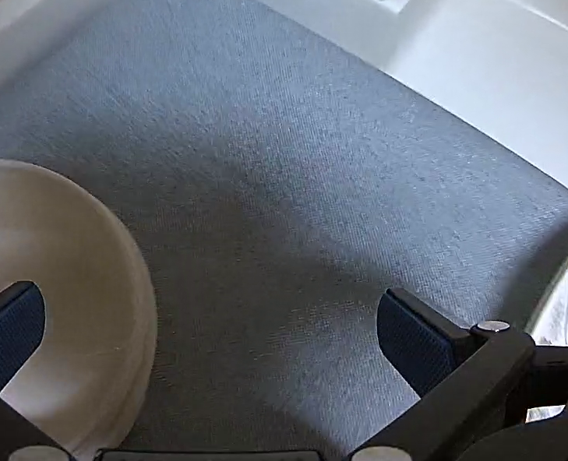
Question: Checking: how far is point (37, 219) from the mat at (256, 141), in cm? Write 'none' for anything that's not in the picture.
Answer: 11.3 cm

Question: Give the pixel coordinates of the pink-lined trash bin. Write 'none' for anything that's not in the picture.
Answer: none

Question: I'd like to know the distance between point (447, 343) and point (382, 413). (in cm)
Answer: 11.6 cm

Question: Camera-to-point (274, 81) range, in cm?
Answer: 27.8 cm

